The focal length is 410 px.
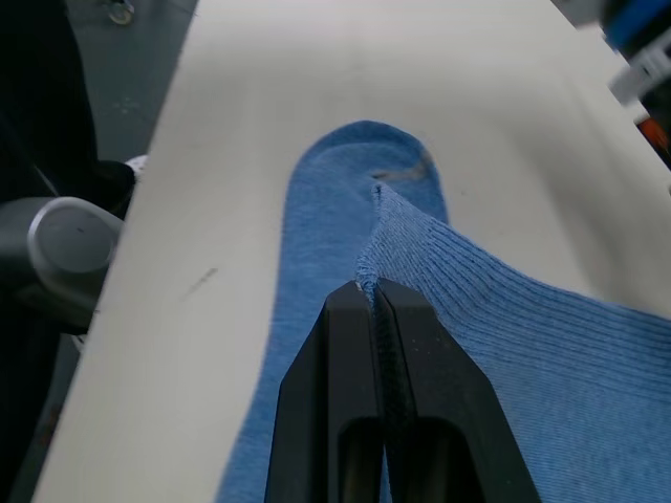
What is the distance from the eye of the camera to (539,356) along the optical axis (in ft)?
0.449

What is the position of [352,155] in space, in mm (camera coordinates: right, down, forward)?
(9, -49, 211)

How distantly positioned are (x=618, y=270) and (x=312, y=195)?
0.145 meters

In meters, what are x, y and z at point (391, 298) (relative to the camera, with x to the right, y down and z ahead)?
(0.011, 0.009, 0.081)

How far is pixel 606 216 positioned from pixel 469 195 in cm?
7.2

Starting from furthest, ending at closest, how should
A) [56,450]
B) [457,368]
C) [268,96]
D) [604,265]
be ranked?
[268,96] → [604,265] → [56,450] → [457,368]

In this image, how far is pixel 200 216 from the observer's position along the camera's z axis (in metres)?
0.194

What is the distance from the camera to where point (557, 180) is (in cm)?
21.7

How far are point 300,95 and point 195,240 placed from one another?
111 mm

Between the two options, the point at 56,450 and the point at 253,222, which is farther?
the point at 253,222

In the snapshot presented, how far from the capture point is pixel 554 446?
0.420ft

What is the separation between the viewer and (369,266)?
106 mm

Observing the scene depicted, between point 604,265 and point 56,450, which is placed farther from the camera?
point 604,265

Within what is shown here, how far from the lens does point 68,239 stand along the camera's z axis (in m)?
0.309

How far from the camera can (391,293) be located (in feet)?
0.273

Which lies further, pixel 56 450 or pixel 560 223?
pixel 560 223

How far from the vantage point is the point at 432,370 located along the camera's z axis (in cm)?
6.4

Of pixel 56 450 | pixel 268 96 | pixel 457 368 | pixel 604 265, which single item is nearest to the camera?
pixel 457 368

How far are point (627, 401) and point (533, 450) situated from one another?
0.139 feet

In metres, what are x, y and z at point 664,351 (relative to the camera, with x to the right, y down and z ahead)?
(0.121, 0.037, 0.148)

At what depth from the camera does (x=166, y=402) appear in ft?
0.494

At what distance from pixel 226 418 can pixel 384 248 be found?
0.085 m

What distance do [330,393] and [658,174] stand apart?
0.253 meters
